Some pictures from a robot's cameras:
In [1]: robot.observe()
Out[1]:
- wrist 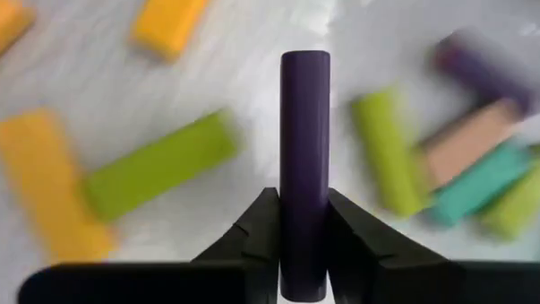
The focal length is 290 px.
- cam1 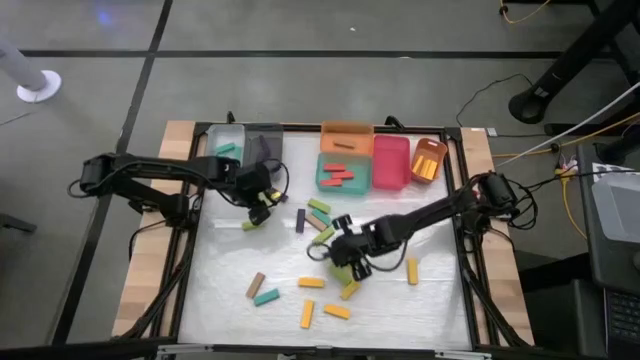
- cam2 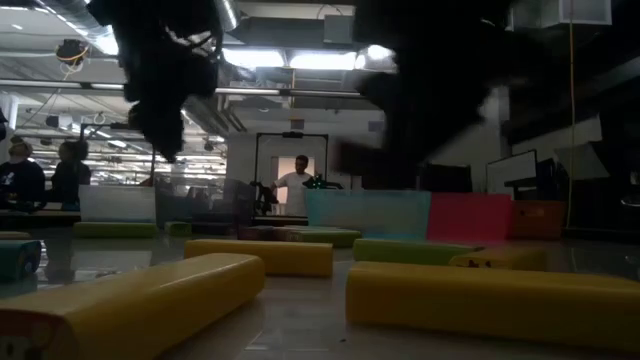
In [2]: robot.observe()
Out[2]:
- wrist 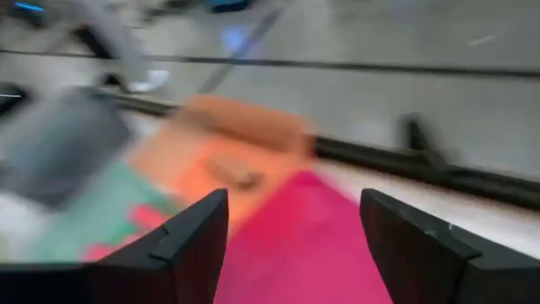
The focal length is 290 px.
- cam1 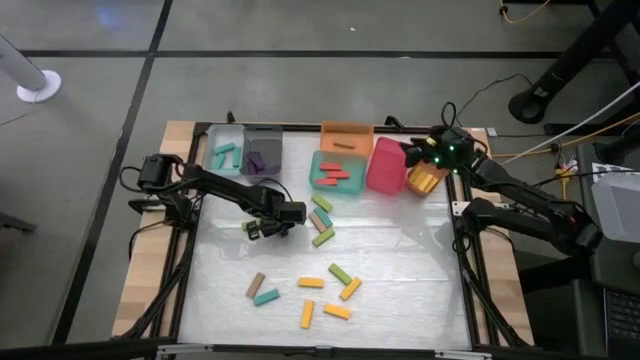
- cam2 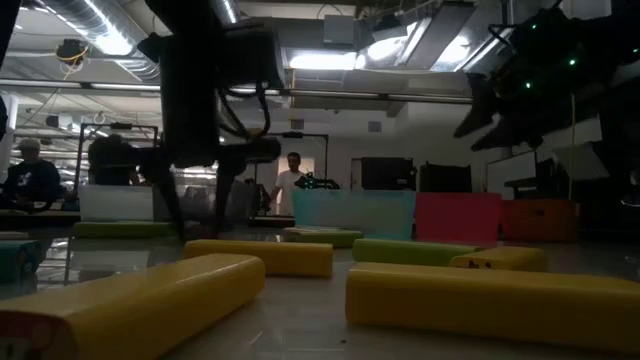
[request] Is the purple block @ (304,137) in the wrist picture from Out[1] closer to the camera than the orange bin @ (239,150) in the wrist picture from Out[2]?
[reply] yes
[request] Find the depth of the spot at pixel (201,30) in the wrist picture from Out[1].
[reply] 6.4 inches
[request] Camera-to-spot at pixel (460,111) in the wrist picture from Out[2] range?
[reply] 54.9 inches
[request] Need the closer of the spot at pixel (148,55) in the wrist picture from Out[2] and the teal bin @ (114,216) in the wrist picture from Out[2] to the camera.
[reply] the teal bin @ (114,216) in the wrist picture from Out[2]
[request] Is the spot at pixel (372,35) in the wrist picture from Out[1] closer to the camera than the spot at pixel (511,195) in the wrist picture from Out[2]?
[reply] yes
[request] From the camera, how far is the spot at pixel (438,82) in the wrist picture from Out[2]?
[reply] 61.5 inches
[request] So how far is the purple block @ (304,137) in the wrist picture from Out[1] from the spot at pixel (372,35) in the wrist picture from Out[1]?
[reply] 5.4 inches
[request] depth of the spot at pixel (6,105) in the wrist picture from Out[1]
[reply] 5.4 inches
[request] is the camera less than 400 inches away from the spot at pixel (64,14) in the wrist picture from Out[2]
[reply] yes
